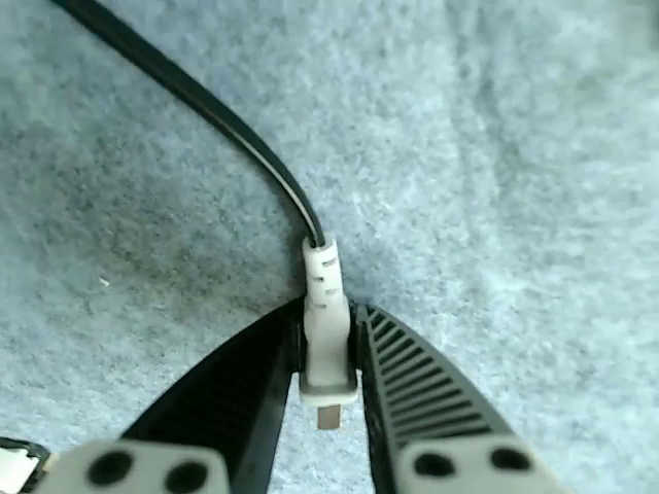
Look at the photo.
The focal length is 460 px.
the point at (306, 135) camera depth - 102 mm
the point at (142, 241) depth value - 125 mm
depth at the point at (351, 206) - 112 mm
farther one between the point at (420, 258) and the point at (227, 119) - the point at (420, 258)
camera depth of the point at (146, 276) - 132 mm
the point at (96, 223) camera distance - 124 mm
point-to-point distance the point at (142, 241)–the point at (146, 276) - 13 mm
